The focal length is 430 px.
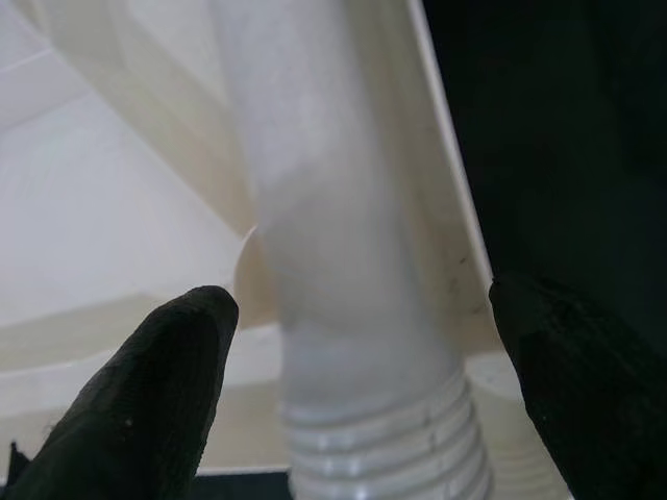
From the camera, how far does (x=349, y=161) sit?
0.354 feet

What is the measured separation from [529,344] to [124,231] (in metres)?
0.18

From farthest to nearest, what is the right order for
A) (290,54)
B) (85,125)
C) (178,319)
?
(85,125)
(290,54)
(178,319)

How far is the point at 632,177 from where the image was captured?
0.13m

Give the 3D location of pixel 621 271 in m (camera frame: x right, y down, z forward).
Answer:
(0.090, 0.007, 0.135)

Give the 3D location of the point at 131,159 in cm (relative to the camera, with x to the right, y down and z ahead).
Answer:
(-8.6, -3.8, 17.7)

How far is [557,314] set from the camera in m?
0.07

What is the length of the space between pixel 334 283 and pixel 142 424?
52mm

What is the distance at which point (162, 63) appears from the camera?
0.545 feet

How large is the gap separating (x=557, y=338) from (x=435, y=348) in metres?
0.03

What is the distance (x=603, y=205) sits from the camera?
134 millimetres

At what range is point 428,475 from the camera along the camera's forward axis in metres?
0.09

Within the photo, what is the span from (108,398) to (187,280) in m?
0.12

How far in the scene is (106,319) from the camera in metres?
0.21

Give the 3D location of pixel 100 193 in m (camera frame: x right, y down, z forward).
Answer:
(-0.106, -0.026, 0.189)

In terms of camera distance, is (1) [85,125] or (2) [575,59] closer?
(2) [575,59]

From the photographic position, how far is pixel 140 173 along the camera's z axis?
0.583 ft

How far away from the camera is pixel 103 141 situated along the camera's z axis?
7.05 inches

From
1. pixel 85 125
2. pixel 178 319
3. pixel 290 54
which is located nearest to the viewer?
pixel 178 319

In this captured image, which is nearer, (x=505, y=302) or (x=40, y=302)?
(x=505, y=302)

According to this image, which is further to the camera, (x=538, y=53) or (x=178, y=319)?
(x=538, y=53)

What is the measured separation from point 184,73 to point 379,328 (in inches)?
5.06

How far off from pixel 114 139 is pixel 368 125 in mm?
122
